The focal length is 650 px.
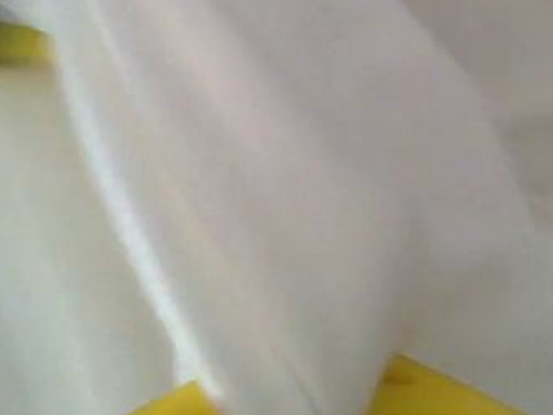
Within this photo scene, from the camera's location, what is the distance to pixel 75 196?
1.521 ft

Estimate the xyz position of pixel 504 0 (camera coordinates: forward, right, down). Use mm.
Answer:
(382, 140, -127)

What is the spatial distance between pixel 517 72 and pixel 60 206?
0.315 meters

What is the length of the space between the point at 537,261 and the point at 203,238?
0.865 ft

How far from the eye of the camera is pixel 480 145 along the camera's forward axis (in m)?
0.348

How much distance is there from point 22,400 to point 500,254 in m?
0.288

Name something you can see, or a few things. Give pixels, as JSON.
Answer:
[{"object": "t-shirt", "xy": [273, 236]}]

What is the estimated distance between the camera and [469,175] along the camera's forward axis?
13.44 inches

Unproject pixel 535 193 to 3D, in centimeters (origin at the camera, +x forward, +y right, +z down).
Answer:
(32.4, 13.1, -0.7)

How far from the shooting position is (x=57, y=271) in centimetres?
44.0

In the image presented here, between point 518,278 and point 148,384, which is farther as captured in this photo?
point 148,384

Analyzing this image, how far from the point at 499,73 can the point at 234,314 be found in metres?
0.329

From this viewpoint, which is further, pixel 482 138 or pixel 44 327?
pixel 44 327

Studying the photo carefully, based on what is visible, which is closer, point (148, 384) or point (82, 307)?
point (148, 384)

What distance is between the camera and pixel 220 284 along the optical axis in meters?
0.077

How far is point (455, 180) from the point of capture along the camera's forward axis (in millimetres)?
342

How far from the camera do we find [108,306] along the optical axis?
0.409 meters

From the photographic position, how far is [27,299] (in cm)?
44.0
